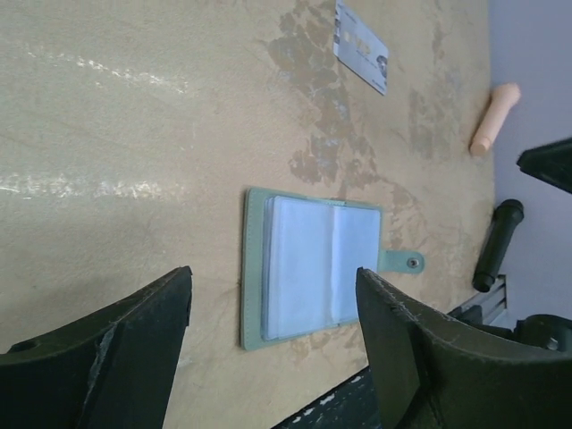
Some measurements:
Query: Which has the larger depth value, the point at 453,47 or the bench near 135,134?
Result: The point at 453,47.
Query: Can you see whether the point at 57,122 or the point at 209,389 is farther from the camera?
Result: The point at 209,389.
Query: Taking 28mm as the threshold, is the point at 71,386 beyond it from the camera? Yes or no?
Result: Yes.
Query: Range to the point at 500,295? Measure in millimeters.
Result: 694mm.
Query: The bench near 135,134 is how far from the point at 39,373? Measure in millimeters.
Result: 141mm.
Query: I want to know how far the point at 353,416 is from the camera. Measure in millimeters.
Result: 308mm.
